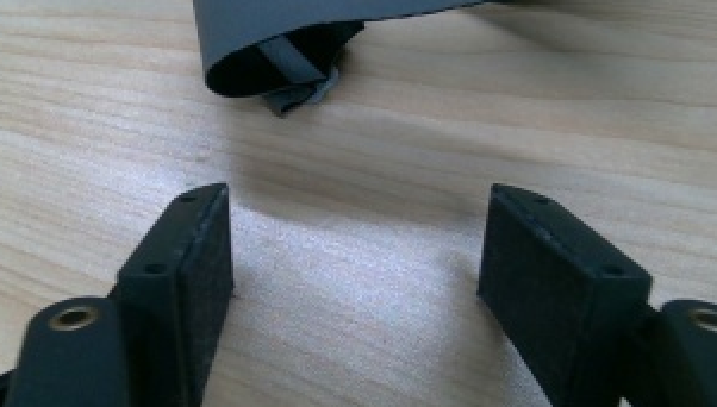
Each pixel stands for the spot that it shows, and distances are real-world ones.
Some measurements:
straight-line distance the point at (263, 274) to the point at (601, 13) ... 12 centimetres
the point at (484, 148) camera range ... 13 centimetres
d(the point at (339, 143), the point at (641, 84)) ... 8 centimetres
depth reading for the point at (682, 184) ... 13 centimetres
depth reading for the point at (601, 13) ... 16 centimetres
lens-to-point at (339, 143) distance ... 13 centimetres
